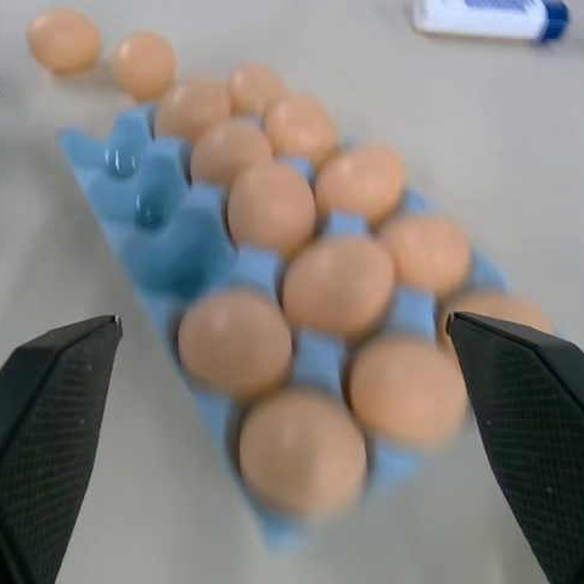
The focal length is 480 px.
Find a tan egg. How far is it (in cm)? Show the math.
Location: (302, 449)
Edges: (241, 432), (366, 474)
Apparent span = sqrt((366 - 241)^2 + (474 - 432)^2) = 132 px
Actual span: about 4.1 cm
Depth = focal length * actual span / apparent span = 480 * 4.1 / 132 = 14.9 cm
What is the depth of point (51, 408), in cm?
6.8
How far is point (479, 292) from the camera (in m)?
0.191
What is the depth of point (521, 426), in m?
0.075
